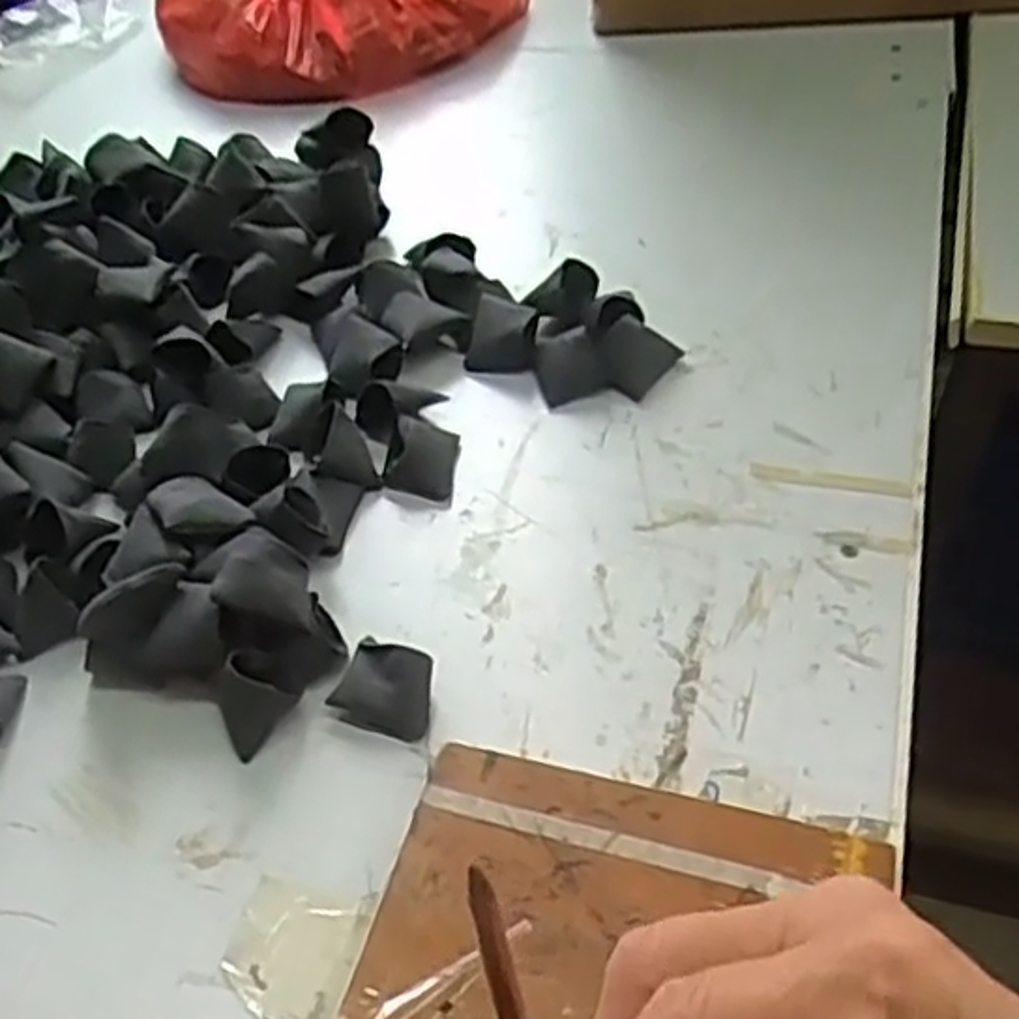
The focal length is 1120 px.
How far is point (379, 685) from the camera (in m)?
0.475
